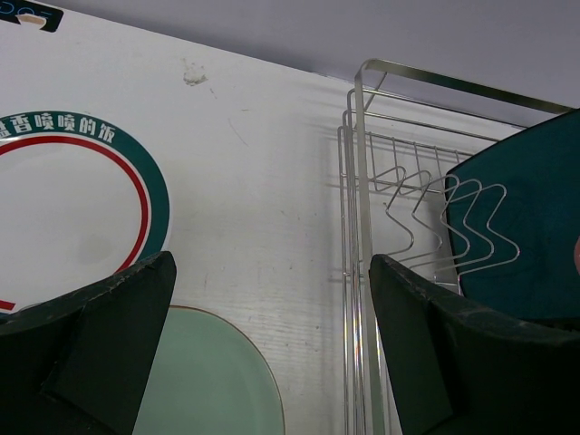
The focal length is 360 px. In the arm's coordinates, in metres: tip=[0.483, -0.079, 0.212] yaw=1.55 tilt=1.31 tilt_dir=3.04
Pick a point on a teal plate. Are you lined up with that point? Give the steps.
Teal plate: pixel (212, 384)
Where the gripper would land if lowered straight down: (219, 320)
Offset right in the picture ≈ -0.001 m
Offset up in the picture ≈ -0.051 m
Picture right, in the arm's axes = (cos(yaw), sin(yaw)) = (cos(1.55), sin(1.55)) = (0.021, 1.000)
Picture up, in the arm's axes = (-sin(yaw), cos(yaw)) = (-1.000, 0.021)
Move = offset right · picture right + offset up · picture up = -0.001 · (0.021, 1.000) + (-0.051) · (-1.000, 0.021) = (0.051, -0.002) m
Goal = tip + move = (0.483, -0.079) + (0.051, -0.002) = (0.534, -0.081) m
Length of the move = √(0.051² + (-0.002)²) = 0.051 m
Lined up (within 0.02 m)? 0.051 ≥ 0.02, so no
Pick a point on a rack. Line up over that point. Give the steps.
Rack: pixel (411, 140)
Where the gripper would land if lowered straight down: (219, 320)
Offset right in the picture ≈ 0.227 m
Offset up in the picture ≈ 0.237 m
Picture right, in the arm's axes = (cos(yaw), sin(yaw)) = (cos(1.55), sin(1.55)) = (0.021, 1.000)
Picture up, in the arm's axes = (-sin(yaw), cos(yaw)) = (-1.000, 0.021)
Move = offset right · picture right + offset up · picture up = 0.227 · (0.021, 1.000) + 0.237 · (-1.000, 0.021) = (-0.232, 0.232) m
Goal = tip + move = (0.483, -0.079) + (-0.232, 0.232) = (0.251, 0.153) m
Length of the move = √((-0.232)² + 0.232²) = 0.328 m
Already lined up (within 0.02 m)? 0.328 ≥ 0.02, so no
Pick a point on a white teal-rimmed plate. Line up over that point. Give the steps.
White teal-rimmed plate: pixel (85, 213)
Where the gripper would land if lowered straight down: (219, 320)
Offset right in the picture ≈ -0.126 m
Offset up in the picture ≈ 0.088 m
Picture right, in the arm's axes = (cos(yaw), sin(yaw)) = (cos(1.55), sin(1.55)) = (0.021, 1.000)
Picture up, in the arm's axes = (-sin(yaw), cos(yaw)) = (-1.000, 0.021)
Move = offset right · picture right + offset up · picture up = -0.126 · (0.021, 1.000) + 0.088 · (-1.000, 0.021) = (-0.091, -0.124) m
Goal = tip + move = (0.483, -0.079) + (-0.091, -0.124) = (0.392, -0.203) m
Length of the move = √((-0.091)² + (-0.124)²) = 0.154 m
Already lined up (within 0.02 m)? 0.154 ≥ 0.02, so no
